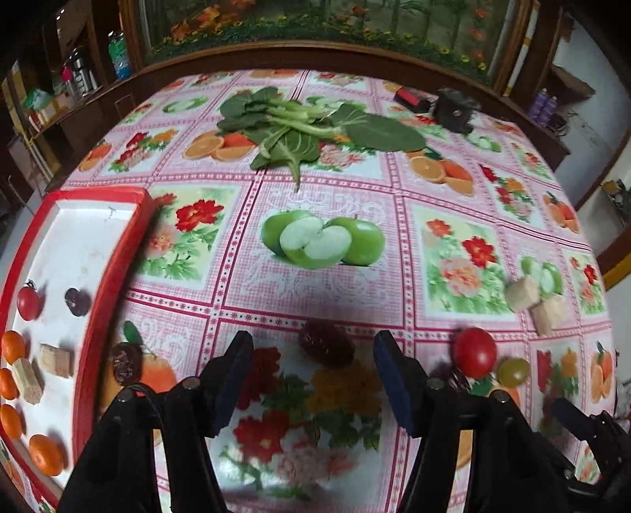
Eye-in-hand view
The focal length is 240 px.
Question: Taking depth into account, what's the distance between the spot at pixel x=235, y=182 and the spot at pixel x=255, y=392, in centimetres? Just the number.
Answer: 16.7

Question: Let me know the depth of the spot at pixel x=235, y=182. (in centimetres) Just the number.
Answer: 19.4

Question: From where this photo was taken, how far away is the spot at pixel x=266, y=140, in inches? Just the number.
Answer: 7.6

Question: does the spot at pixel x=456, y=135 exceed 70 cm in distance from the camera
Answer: No.

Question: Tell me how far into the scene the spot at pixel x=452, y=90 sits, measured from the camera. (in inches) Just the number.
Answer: 9.6

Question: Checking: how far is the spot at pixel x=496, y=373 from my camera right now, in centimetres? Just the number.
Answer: 12.7

